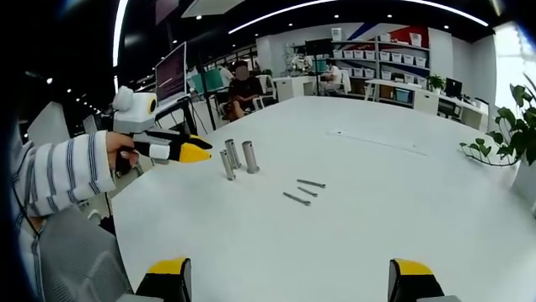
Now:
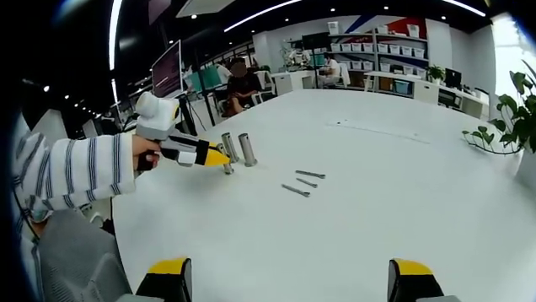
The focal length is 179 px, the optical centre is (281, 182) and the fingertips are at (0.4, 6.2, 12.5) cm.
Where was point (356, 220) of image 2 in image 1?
[354, 229]
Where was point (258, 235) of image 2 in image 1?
[259, 241]
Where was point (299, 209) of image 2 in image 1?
[300, 218]
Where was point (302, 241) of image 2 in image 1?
[302, 248]
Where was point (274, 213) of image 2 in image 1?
[275, 220]
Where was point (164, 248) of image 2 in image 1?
[164, 249]
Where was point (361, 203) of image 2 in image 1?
[359, 213]
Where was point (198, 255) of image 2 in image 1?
[197, 256]
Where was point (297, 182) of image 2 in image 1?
[298, 191]
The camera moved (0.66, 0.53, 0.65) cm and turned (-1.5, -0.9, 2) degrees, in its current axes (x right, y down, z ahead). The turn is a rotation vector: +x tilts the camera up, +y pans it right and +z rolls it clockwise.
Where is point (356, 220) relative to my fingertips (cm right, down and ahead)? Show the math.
Match in image 1: (354, 229)
Lens distortion: small
Corrected for the turn = (354, 229) rotated by (1.5, 0.9, -2) degrees = (358, 222)
Disparity in x = 358 − 356 = 2 px, too small to triangulate
Depth ≈ 20.5 cm
Right of the camera ≈ 9.3 cm
Down from the camera ≈ 4.7 cm
From the fingertips = (right, down, depth) − fingertips = (9.3, 4.7, 20.5) − (0.4, 6.2, 12.5) = (8.9, -1.5, 8.0) cm
Between the fingers? no
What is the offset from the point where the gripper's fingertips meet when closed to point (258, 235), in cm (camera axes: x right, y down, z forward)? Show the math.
Match in image 1: (259, 241)
Lens distortion: small
Corrected for the turn = (259, 241) rotated by (1.5, 0.9, -2) degrees = (264, 236)
Disparity in x = 264 − 258 = 6 px, too small to triangulate
Depth ≈ 21.4 cm
Right of the camera ≈ -2.9 cm
Down from the camera ≈ 6.6 cm
From the fingertips = (right, down, depth) − fingertips = (-2.9, 6.6, 21.4) − (0.4, 6.2, 12.5) = (-3.3, 0.4, 8.9) cm
Between the fingers? no
